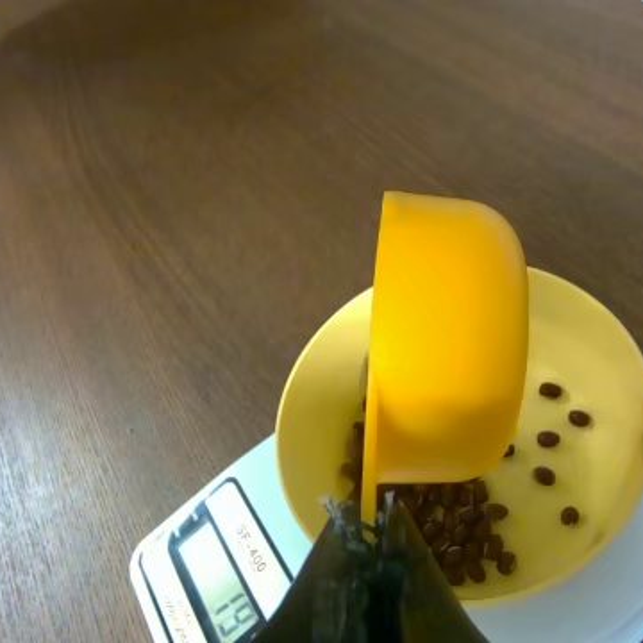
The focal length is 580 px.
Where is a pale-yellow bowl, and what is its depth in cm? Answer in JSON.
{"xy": [584, 356], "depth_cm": 20.2}
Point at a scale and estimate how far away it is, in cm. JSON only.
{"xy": [218, 559], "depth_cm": 24.0}
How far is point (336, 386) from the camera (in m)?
0.218
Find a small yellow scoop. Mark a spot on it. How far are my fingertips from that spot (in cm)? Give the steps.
Where the fingertips would meet: at (377, 534), depth: about 9.5 cm
Small yellow scoop: at (449, 300), depth: about 10.2 cm
Forward = object depth - fingertip depth = 10.2 - 9.5 = 0.7 cm
Right of the fingertips: about 1.2 cm
Down from the fingertips: about -3.8 cm
Straight-line distance = sqrt(forward^2 + right^2 + down^2) = sqrt(0.7^2 + 1.2^2 + (-3.8)^2) = 4.0 cm
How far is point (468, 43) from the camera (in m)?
0.458
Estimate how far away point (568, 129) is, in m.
0.373
